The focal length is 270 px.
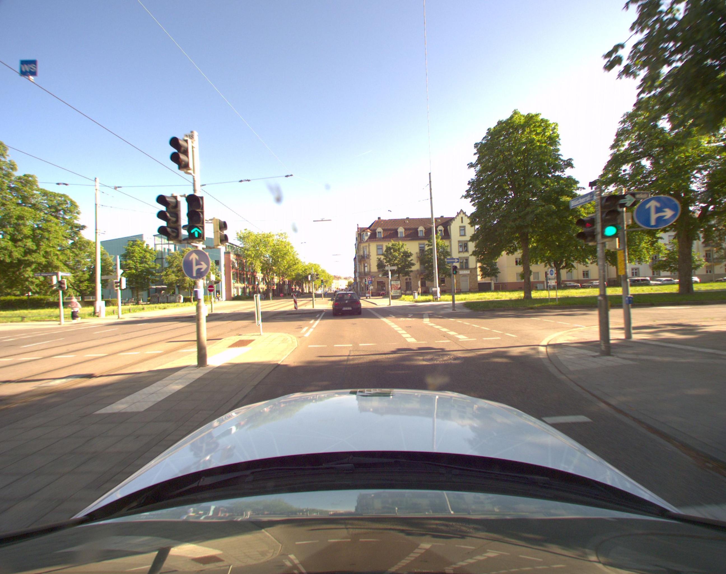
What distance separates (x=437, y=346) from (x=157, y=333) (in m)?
11.4

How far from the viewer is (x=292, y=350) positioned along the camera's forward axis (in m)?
6.81

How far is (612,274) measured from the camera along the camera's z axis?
61.7 metres

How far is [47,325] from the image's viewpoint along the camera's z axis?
58.2 ft

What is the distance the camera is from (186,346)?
785 centimetres

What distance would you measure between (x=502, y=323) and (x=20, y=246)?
1169 inches

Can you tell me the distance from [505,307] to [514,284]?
154 ft

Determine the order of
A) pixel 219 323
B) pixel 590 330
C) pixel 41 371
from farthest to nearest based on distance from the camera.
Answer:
1. pixel 219 323
2. pixel 590 330
3. pixel 41 371

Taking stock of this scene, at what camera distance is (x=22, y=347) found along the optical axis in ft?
29.9

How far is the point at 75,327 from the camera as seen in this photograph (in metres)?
16.9

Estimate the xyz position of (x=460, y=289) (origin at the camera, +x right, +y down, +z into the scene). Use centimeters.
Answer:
(1955, 80, 5730)

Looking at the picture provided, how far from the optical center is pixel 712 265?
5823 centimetres

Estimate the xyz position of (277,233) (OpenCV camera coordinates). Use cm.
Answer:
(-2333, -1331, 7007)

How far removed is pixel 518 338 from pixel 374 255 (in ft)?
166

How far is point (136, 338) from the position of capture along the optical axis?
9992 millimetres

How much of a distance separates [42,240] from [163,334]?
58.2 ft

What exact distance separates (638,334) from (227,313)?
23543 millimetres

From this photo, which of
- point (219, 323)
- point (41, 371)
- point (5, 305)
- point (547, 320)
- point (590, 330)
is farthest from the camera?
point (5, 305)

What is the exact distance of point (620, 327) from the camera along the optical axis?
27.7 ft

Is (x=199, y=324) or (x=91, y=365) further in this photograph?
(x=199, y=324)

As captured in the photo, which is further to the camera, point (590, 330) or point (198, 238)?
point (198, 238)

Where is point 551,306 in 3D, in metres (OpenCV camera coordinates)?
(10.98, 1.23, 16.26)

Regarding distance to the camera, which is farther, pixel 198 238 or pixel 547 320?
pixel 198 238
